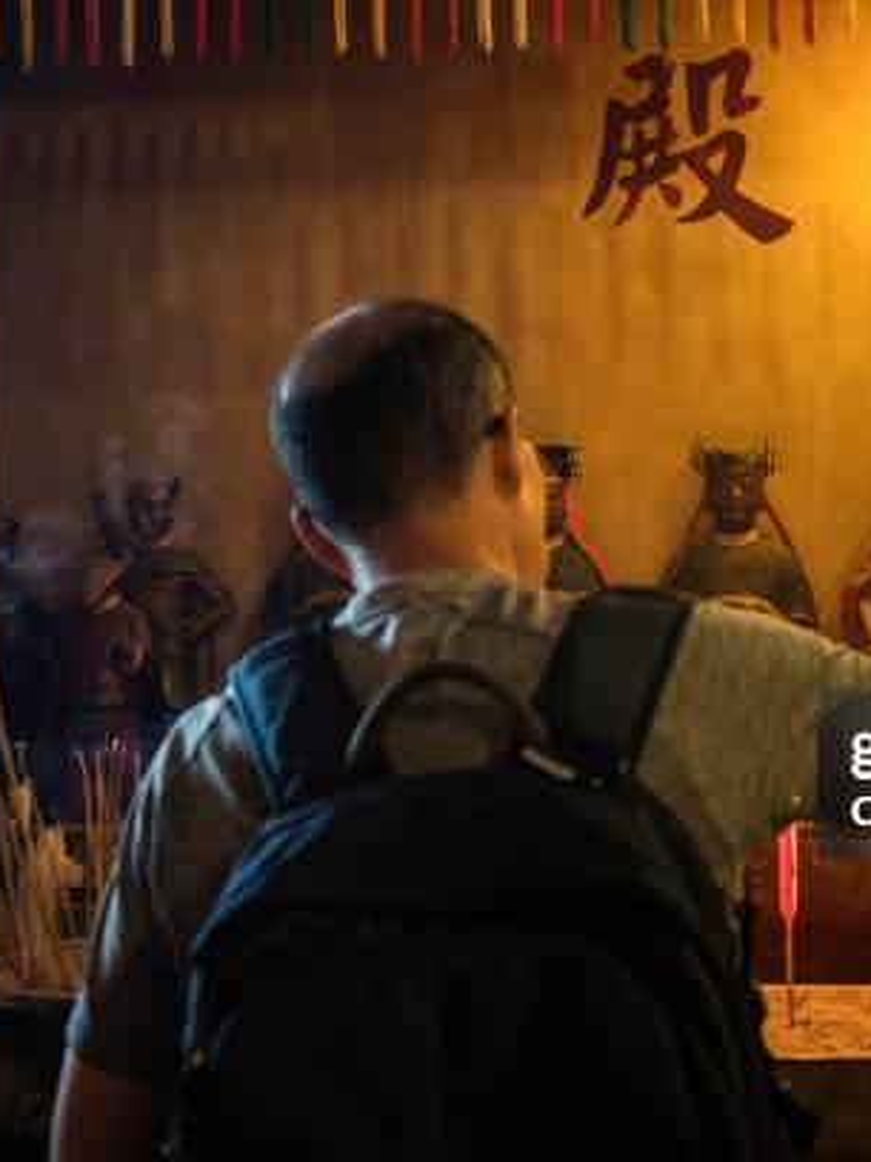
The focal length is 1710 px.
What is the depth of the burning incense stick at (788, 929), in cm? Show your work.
Edge pixels: (788, 827), (788, 1026)
Physical size: about 28.3 cm
Apparent size = 1026 - 827 = 199 px
Distance from the camera = focal length * physical size / apparent size = 1710 * 28.3 / 199 = 243.2 cm
